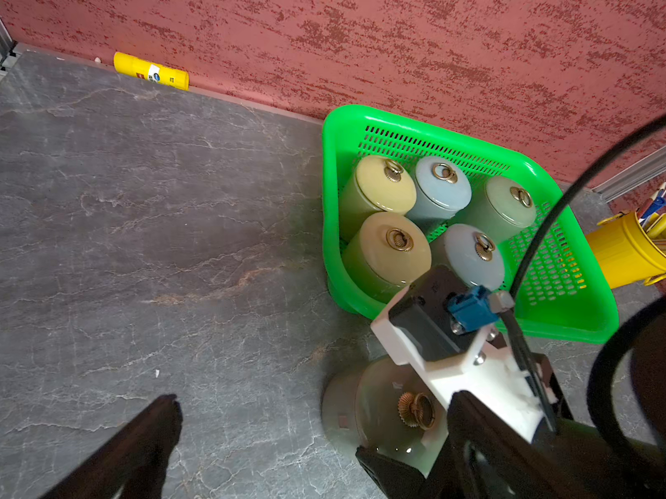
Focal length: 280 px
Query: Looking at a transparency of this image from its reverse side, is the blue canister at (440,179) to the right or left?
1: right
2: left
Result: 2
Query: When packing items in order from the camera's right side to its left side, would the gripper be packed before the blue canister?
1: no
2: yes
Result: 1
